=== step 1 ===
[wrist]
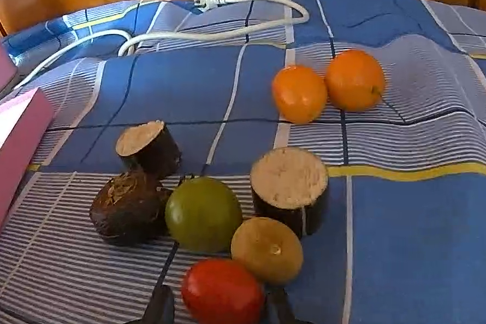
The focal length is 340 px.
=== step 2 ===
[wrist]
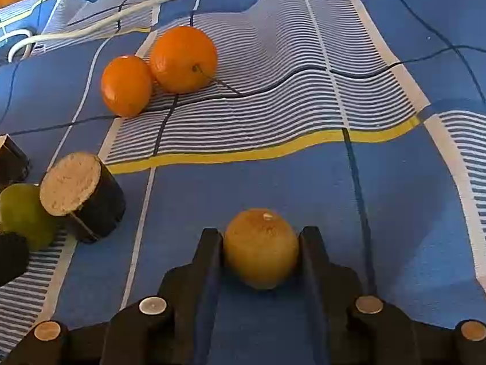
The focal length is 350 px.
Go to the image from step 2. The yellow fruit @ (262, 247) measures 2.7 centimetres across.
